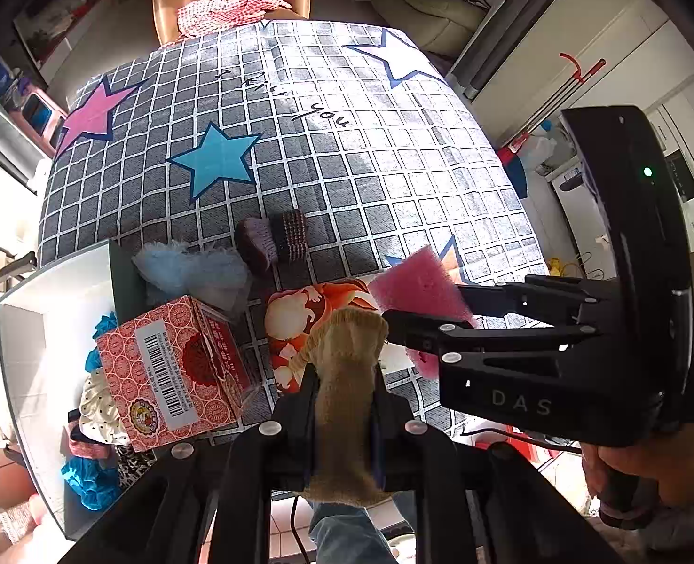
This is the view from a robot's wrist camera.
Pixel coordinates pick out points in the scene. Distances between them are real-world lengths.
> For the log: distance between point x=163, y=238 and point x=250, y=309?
The distance is about 5.6 inches.
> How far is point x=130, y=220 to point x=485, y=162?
approx 20.8 inches
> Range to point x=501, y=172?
Somewhere near 16.1 inches.
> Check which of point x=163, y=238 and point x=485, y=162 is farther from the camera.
point x=485, y=162
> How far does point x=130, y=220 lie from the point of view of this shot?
About 11.3 inches.
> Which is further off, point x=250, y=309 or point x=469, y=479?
That's point x=250, y=309.
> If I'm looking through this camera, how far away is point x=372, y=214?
Somewhere near 13.8 inches.
